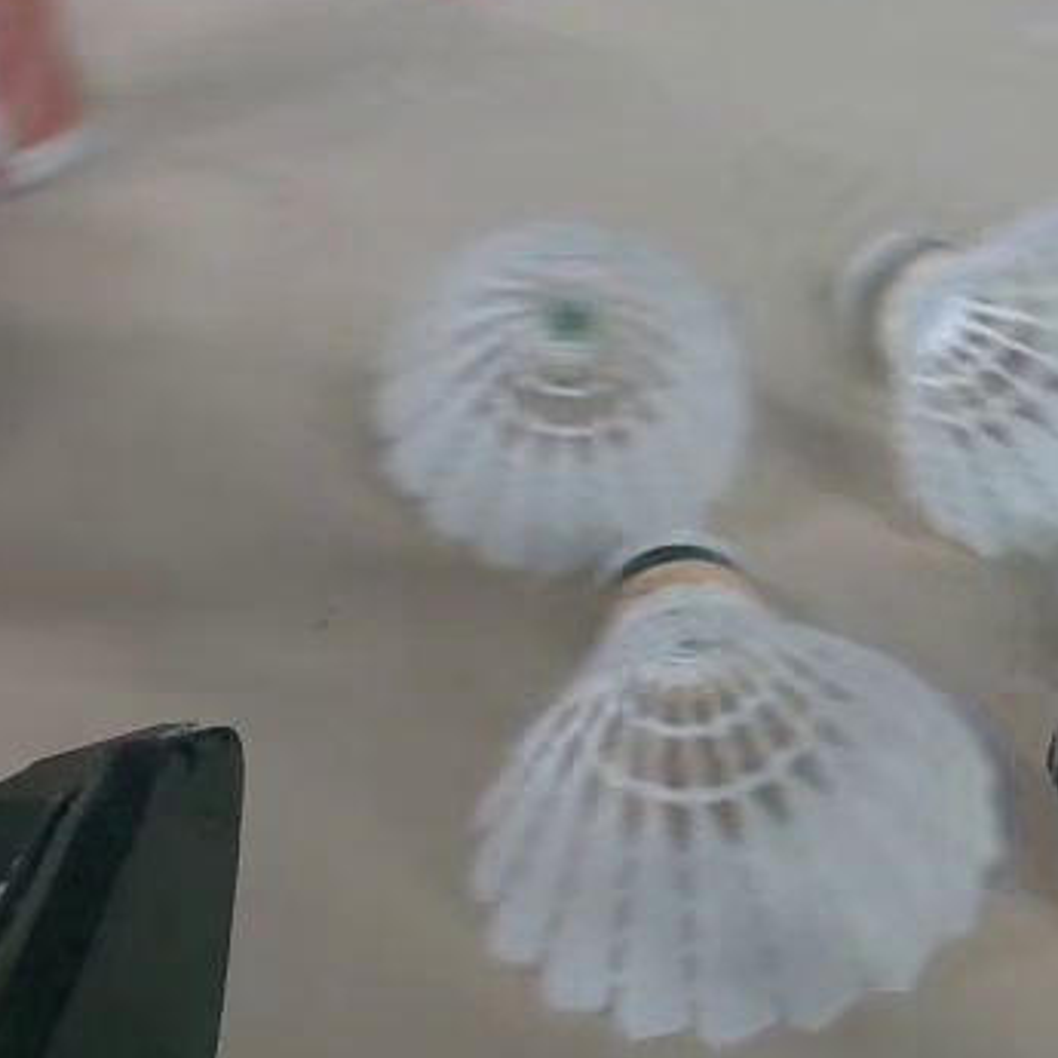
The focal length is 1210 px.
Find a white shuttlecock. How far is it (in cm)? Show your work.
Pixel: (562, 415)
Edges: (420, 305), (713, 500)
Size in the image = √((713 − 420)² + (500 − 305)²) = 352 px
True size ≈ 6.9 cm
Distance from the camera = focal length × true size / size in the image = 1210 × 6.9 / 352 = 23.7 cm
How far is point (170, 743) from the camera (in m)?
0.086
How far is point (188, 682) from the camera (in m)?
0.202
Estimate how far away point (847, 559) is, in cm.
22.3
